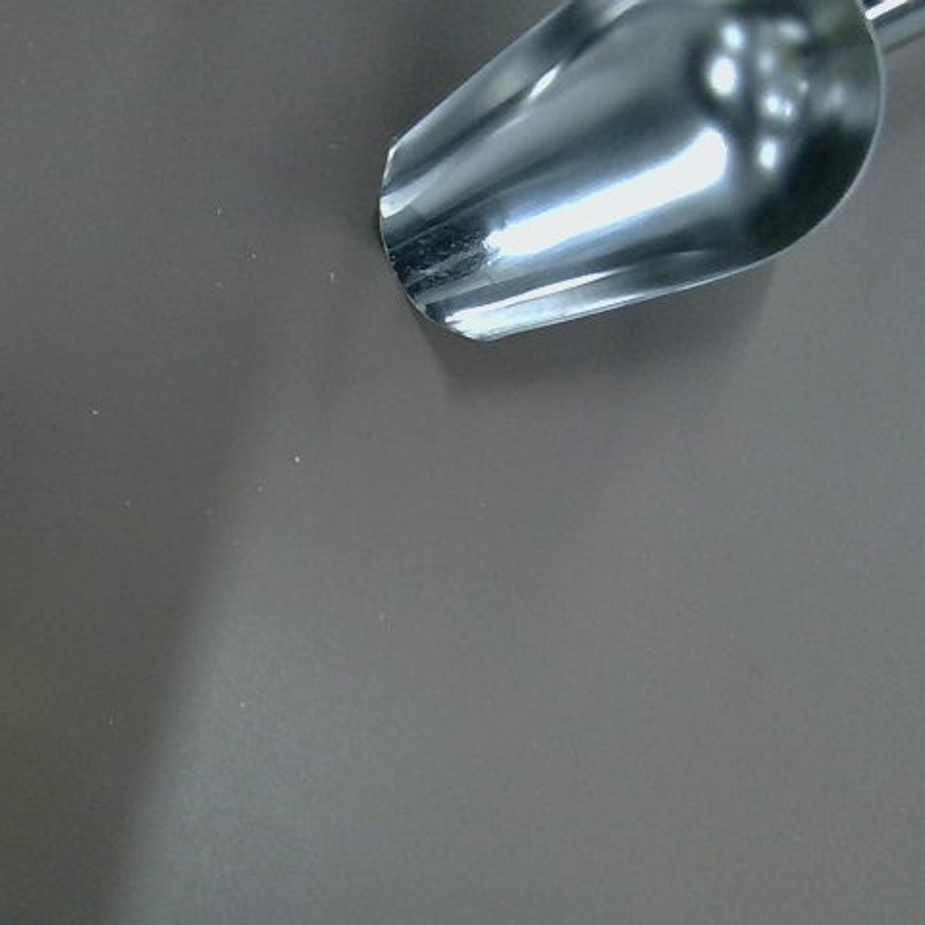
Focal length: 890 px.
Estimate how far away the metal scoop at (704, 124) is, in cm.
25.9
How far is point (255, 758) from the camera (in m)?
0.311
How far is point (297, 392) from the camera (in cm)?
30.5
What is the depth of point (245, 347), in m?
0.304
